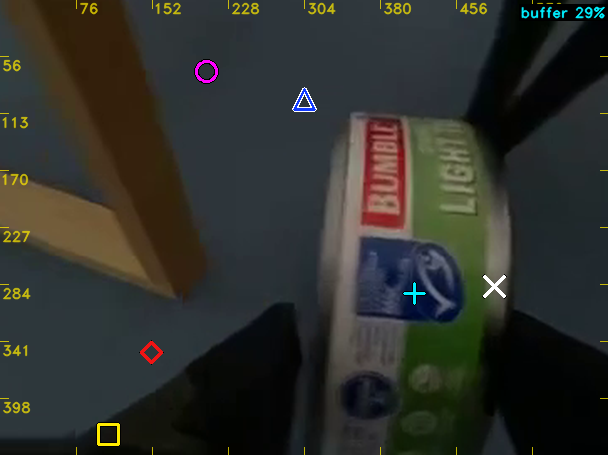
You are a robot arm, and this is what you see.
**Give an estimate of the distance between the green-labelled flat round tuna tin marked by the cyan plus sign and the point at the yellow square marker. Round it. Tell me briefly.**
About 0.05 m apart.

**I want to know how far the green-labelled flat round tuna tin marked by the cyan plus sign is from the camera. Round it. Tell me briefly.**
Around 0.09 m.

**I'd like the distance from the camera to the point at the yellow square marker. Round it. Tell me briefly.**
Roughly 0.06 m from the viewpoint.

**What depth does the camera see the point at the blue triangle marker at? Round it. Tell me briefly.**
It's about 0.24 m away.

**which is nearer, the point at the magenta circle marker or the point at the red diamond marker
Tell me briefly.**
The nearer one is the point at the red diamond marker.

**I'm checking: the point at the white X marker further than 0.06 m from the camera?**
yes

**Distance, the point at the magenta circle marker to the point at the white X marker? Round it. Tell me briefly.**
That's roughly 0.20 m.

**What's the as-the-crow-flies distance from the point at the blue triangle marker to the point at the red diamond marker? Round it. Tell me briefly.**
It's about 0.12 m.

